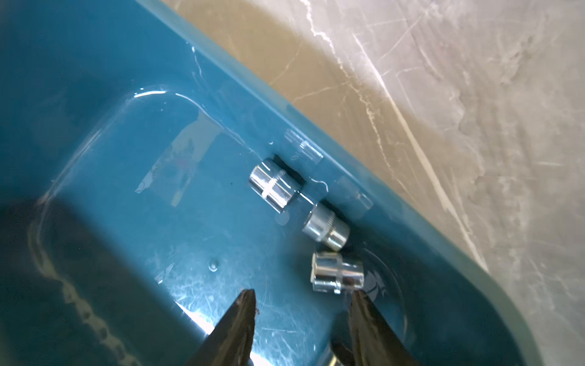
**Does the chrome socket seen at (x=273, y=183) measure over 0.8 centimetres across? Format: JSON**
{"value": true}

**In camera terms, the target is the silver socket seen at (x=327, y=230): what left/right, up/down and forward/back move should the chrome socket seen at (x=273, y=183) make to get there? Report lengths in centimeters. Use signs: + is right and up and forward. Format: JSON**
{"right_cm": 2.9, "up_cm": -2.3, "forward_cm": -0.2}

